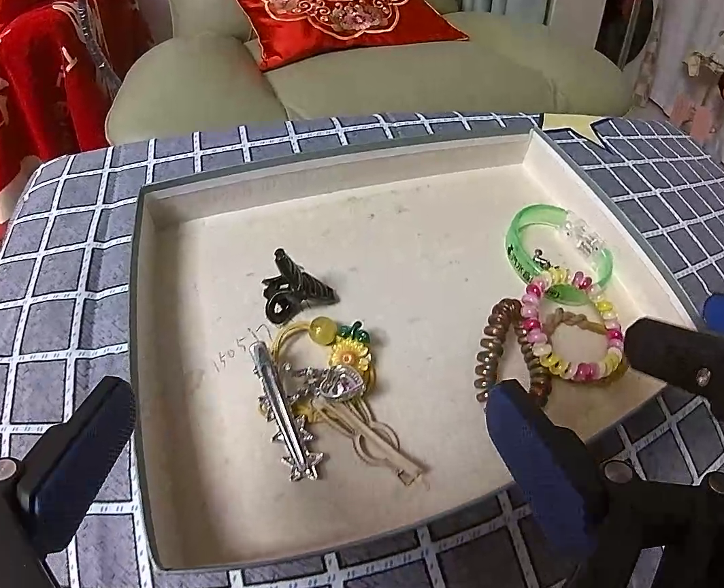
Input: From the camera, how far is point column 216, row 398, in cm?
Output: Estimated at 18.1 cm.
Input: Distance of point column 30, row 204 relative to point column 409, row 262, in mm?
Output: Close to 289 mm.
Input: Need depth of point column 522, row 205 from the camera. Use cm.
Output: Maybe 28.1 cm.
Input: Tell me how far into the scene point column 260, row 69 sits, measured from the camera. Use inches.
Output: 25.7 in.
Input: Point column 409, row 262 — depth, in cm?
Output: 23.9 cm or so.
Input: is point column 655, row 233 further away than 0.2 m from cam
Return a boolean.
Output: true
